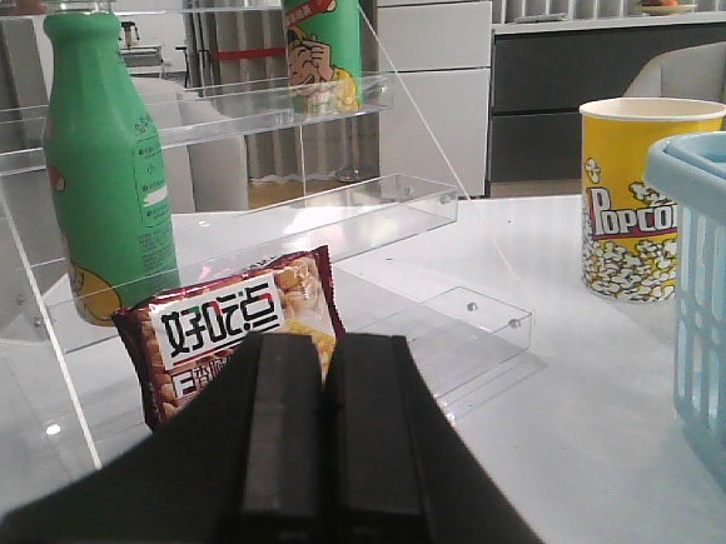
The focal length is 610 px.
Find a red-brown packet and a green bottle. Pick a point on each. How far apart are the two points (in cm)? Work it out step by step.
Red-brown packet: at (233, 324), depth ≈ 36.1 cm
Green bottle: at (105, 165), depth ≈ 34.4 cm
Offset in the image plane ≈ 11.4 cm
Depth offset = 36.1 - 34.4 = 1.7 cm
Distance = √(offset in the image plane² + depth offset²) = √(11.4² + 1.7²) = 11.5 cm
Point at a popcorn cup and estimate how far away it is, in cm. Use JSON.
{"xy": [632, 198], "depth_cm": 54.3}
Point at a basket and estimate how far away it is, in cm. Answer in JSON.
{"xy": [700, 279], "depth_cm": 35.1}
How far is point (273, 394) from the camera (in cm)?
9.5
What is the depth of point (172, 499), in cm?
6.8
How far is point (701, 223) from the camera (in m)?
0.33
